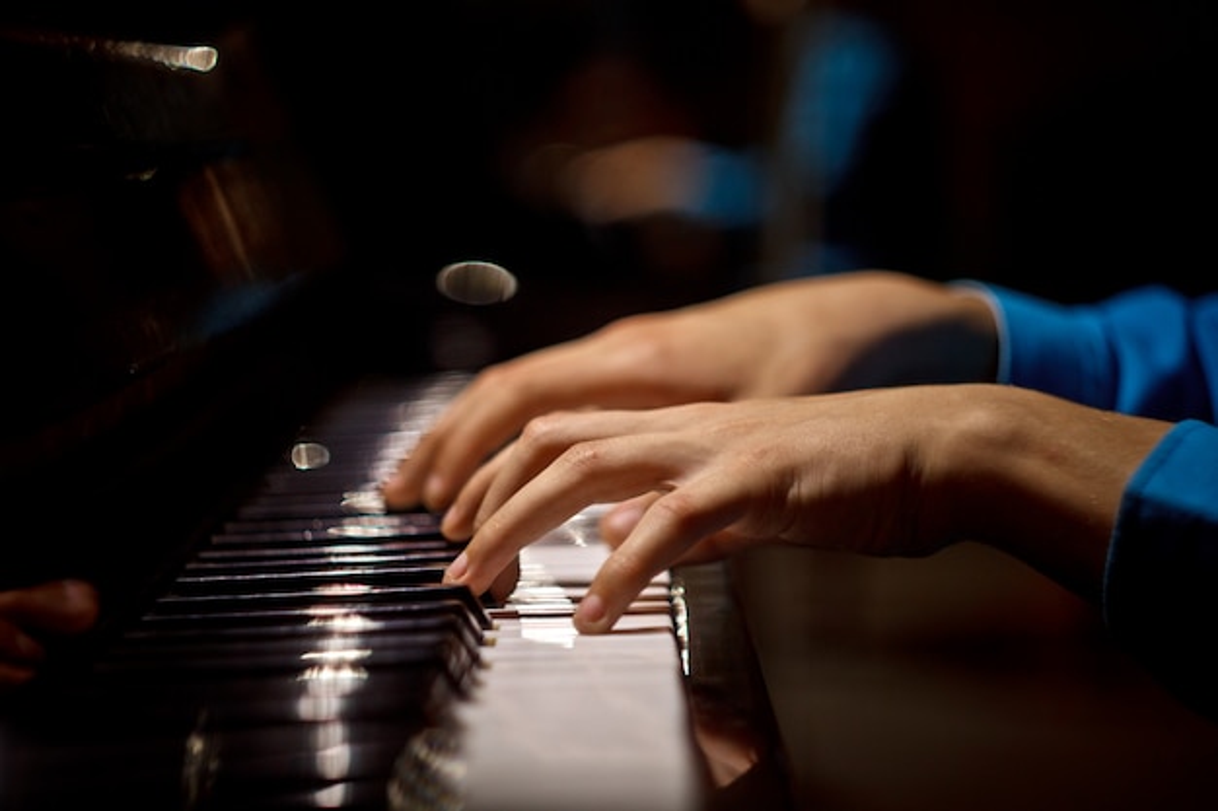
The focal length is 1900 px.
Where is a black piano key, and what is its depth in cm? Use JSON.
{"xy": [331, 601], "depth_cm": 52.2}
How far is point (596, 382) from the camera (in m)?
0.661
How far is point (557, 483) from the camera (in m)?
0.532
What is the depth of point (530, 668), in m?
0.492
